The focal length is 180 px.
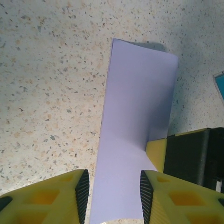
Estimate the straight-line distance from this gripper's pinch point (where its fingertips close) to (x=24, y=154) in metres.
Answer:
0.083

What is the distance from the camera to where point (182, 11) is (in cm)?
25.2

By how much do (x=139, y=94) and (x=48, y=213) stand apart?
0.574 feet

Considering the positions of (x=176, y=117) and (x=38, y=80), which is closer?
(x=38, y=80)

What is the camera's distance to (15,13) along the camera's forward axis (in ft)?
0.410

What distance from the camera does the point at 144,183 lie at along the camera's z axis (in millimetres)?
83

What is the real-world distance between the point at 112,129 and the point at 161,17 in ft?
0.499

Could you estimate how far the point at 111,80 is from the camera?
185mm

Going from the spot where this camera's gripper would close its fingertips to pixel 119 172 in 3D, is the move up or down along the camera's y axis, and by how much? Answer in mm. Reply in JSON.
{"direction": "down", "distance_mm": 35}

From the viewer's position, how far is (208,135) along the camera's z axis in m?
0.157

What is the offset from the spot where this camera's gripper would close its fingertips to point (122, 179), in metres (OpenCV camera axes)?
(0.011, 0.045, 0.119)

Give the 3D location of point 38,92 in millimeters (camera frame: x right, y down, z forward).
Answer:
(-57, -15, 141)

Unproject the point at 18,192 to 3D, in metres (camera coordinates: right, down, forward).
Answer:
(-0.034, 0.030, 0.066)

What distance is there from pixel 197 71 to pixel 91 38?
20.8 cm

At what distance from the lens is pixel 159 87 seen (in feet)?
0.777

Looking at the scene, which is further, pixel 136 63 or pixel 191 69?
pixel 191 69

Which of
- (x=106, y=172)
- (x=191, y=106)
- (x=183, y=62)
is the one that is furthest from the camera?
(x=191, y=106)

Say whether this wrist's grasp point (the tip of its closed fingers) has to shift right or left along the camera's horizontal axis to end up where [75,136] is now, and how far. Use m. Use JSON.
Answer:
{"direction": "left", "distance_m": 0.034}

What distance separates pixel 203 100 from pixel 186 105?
0.061 metres

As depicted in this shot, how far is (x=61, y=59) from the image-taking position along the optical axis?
14.9 centimetres

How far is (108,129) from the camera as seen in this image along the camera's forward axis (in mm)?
191

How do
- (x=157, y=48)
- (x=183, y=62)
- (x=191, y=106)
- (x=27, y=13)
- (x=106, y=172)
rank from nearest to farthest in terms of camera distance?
1. (x=27, y=13)
2. (x=106, y=172)
3. (x=157, y=48)
4. (x=183, y=62)
5. (x=191, y=106)

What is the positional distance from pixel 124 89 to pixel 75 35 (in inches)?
2.96

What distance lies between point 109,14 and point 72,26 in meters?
0.045

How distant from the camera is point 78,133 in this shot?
0.168m

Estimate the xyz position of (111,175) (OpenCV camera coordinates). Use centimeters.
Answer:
(0.0, 7.0, 20.0)

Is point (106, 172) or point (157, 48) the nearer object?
point (106, 172)
